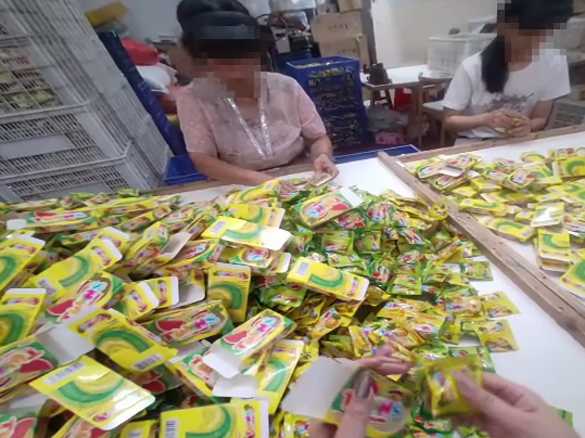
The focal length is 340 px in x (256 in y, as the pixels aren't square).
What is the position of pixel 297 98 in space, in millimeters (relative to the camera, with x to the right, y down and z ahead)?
(31, -495, 1187)

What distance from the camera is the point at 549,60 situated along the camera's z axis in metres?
1.143

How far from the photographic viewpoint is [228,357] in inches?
16.98

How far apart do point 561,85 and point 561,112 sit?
7.623ft

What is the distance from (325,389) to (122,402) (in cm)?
26.7

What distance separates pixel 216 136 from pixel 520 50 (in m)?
1.024

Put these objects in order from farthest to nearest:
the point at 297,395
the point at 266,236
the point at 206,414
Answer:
1. the point at 266,236
2. the point at 206,414
3. the point at 297,395

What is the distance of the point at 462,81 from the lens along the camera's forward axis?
1.253 metres

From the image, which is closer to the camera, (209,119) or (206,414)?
(206,414)

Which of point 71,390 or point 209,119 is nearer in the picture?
point 71,390

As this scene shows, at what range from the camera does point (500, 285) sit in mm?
552

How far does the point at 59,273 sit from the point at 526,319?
0.690 meters

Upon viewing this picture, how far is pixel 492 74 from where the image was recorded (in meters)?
1.209

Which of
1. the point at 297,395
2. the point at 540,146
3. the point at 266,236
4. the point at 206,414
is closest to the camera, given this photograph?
the point at 297,395

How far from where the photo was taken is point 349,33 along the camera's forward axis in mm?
4033

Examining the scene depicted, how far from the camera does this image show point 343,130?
3112 millimetres

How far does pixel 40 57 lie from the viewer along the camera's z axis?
169.2cm

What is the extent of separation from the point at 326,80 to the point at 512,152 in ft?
6.746

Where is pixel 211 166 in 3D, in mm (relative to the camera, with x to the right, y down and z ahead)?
(-224, -193, 1118)

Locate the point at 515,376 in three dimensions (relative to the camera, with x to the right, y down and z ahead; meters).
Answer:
(0.304, 0.286, 0.384)

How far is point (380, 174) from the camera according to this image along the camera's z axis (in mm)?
1088

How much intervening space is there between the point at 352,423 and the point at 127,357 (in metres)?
0.323

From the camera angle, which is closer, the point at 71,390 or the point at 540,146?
the point at 71,390
